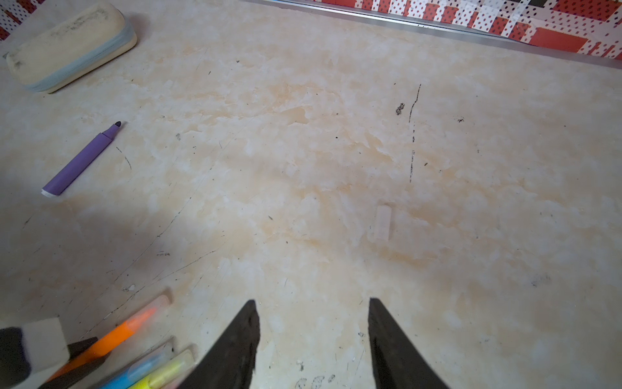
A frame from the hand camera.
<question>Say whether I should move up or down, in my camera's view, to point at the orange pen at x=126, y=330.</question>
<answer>The gripper should go down.</answer>
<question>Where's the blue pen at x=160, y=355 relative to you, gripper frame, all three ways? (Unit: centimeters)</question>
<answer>Shift 15.6 cm to the left, 14.9 cm down and 6.4 cm forward.</answer>
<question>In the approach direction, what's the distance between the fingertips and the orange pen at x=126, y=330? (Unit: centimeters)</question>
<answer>7.5 cm along the approach axis.</answer>
